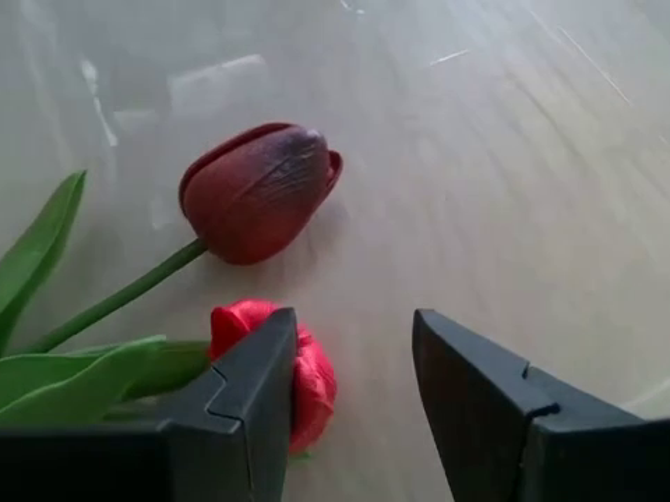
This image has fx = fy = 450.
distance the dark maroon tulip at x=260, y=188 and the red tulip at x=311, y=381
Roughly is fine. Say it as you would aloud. Five centimetres.
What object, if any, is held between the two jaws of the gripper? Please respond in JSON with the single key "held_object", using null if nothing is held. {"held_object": null}
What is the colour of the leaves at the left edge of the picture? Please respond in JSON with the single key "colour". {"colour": "green"}
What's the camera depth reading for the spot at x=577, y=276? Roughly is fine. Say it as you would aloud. Fifteen centimetres.
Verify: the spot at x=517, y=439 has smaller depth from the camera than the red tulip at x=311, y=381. Yes.
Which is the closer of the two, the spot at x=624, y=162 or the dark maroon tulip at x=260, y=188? The dark maroon tulip at x=260, y=188.
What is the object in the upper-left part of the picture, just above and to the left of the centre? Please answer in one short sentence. It is a dark red tulip.
